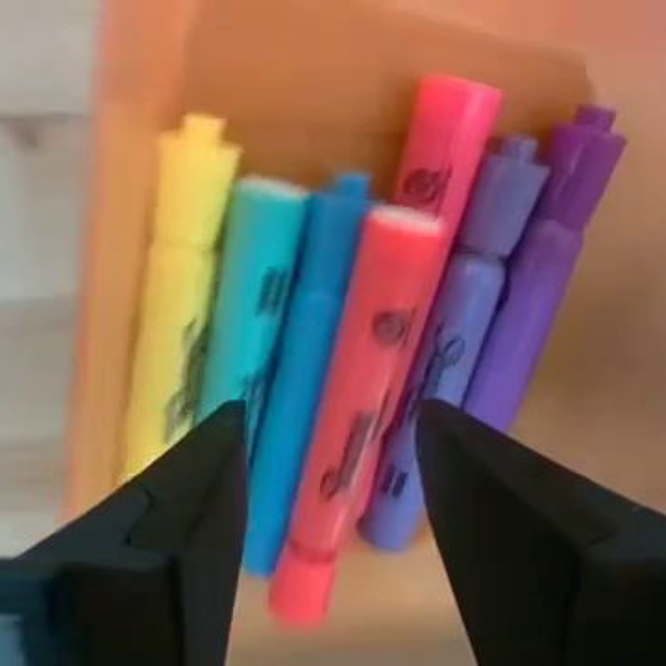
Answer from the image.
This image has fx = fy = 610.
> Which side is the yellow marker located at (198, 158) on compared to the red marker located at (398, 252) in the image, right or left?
left
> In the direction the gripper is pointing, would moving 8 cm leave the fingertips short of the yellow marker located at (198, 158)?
no
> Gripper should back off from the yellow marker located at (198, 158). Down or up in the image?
down
